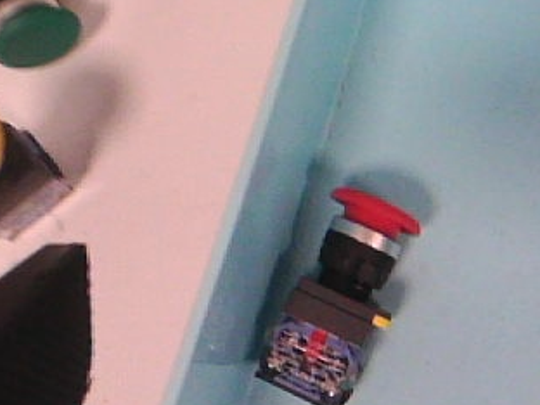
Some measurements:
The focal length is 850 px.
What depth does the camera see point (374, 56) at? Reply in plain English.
Roughly 37.6 cm.
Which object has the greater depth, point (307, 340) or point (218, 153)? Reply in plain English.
Point (218, 153) is more distant.
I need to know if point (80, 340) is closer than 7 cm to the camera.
No.
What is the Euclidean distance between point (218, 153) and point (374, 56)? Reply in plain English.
I get 8.2 cm.
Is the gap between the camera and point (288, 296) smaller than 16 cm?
No.
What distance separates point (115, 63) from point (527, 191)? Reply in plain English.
They're about 19.3 cm apart.
